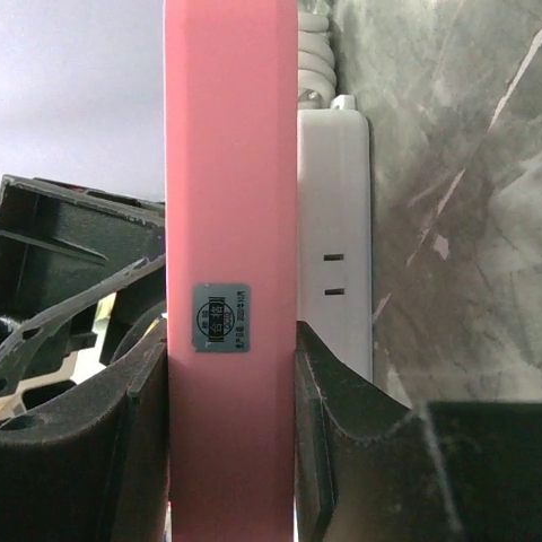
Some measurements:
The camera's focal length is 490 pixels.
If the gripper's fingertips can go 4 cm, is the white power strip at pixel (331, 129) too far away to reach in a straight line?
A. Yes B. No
A
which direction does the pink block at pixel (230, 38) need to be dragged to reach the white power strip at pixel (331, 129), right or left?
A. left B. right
B
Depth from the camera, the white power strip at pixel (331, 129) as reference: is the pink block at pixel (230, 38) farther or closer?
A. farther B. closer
B
